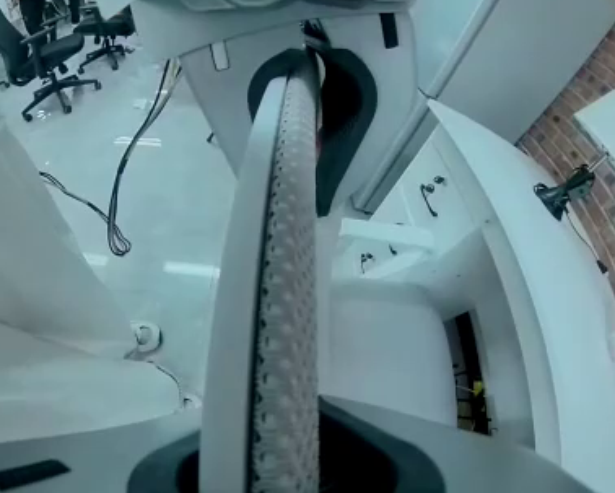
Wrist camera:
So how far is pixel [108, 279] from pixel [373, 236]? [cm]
93.9 centimeters
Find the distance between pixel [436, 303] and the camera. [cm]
81.0 centimeters
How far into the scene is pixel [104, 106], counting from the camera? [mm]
1304 millimeters
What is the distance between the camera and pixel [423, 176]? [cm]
63.9 centimeters
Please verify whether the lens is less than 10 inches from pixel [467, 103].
no
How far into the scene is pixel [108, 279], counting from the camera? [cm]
76.1 centimeters
